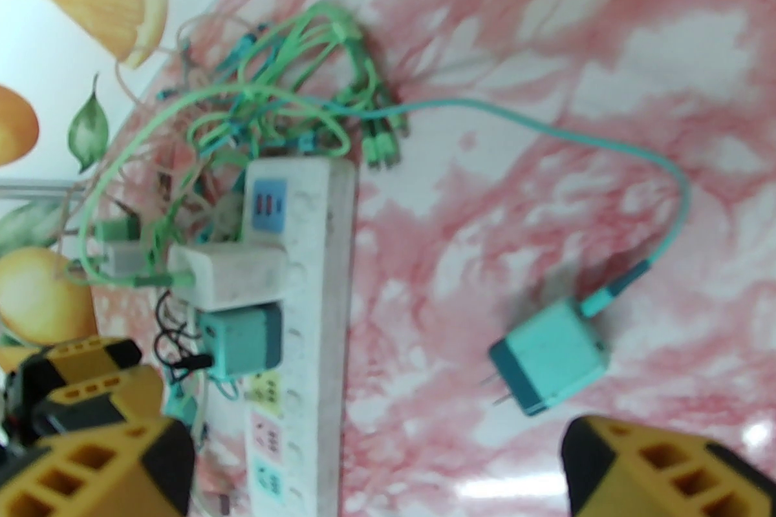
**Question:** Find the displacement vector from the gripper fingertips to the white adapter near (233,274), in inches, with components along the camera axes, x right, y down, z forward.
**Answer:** (-3.2, -1.3, 5.4)

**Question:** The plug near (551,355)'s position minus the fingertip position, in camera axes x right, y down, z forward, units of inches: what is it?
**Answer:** (2.8, 0.0, 3.1)

